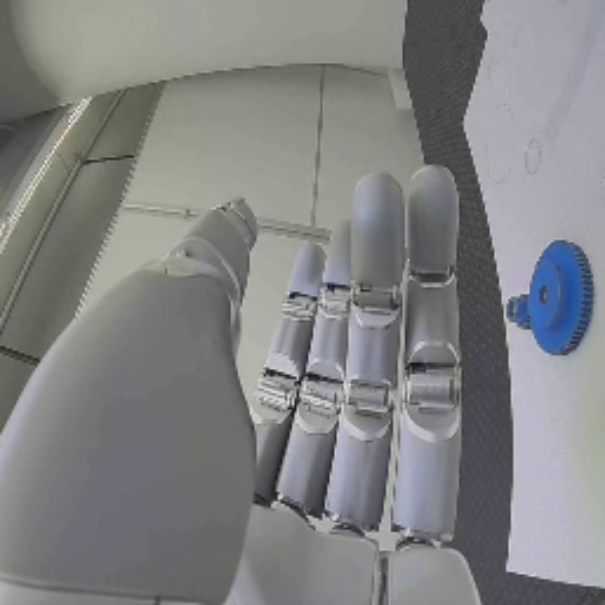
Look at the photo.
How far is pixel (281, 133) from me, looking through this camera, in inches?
53.8 inches

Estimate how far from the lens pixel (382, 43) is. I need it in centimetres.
119.5 centimetres

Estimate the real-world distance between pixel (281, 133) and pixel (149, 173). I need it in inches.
24.4 inches

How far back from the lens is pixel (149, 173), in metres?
1.309 metres

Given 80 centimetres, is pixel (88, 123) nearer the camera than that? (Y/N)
N

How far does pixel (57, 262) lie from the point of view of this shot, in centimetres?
147.0 centimetres

